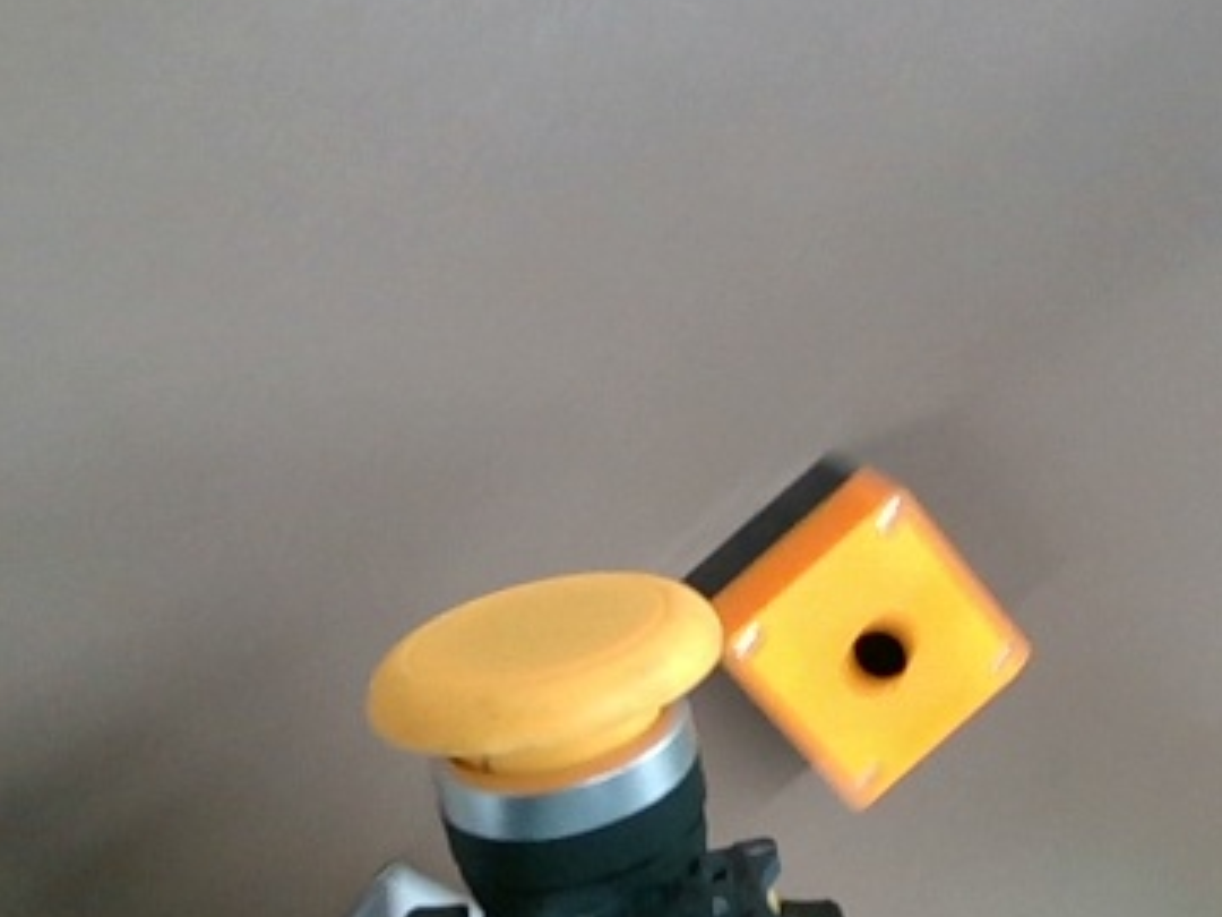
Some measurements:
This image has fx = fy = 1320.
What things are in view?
A mushroom-shaped push button and a box with a hole
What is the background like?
It is a plain, blurry grey surface.
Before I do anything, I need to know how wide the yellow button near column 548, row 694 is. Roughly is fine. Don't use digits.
four centimetres
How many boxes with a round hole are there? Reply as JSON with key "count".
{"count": 1}
